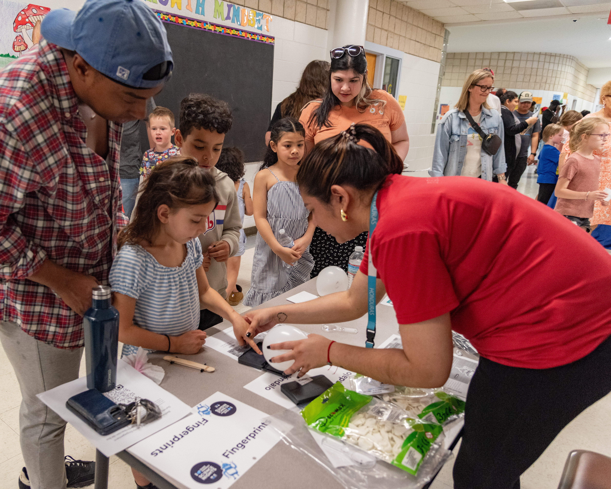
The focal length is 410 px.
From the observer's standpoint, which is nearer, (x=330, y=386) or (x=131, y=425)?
(x=131, y=425)

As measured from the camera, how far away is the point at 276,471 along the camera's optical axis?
816 mm

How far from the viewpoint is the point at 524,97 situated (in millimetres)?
6016

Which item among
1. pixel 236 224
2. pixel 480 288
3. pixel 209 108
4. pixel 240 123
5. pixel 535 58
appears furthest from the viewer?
pixel 535 58

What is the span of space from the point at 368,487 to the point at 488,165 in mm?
3225

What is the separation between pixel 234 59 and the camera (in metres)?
3.88

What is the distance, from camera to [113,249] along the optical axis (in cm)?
120

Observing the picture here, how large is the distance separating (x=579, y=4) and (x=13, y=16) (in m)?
6.94

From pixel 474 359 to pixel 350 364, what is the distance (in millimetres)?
538

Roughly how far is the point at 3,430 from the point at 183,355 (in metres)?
1.23

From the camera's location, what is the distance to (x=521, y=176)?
855 centimetres

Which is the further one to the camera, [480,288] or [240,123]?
[240,123]

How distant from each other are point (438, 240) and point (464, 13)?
7247 mm

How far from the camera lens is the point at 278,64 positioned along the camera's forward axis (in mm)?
4367

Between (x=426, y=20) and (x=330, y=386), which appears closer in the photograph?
(x=330, y=386)

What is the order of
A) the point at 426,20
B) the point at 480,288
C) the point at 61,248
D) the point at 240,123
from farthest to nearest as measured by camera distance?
the point at 426,20 → the point at 240,123 → the point at 61,248 → the point at 480,288

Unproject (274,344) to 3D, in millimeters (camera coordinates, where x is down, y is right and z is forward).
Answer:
(259, -80, 1065)

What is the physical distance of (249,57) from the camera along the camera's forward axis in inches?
157

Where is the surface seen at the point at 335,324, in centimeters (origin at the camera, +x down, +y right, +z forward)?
(29, 11, 148)

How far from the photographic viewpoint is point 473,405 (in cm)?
91

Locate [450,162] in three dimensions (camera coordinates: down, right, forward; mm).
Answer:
(-695, 1235, 3508)

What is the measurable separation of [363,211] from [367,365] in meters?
0.36

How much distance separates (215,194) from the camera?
132 cm
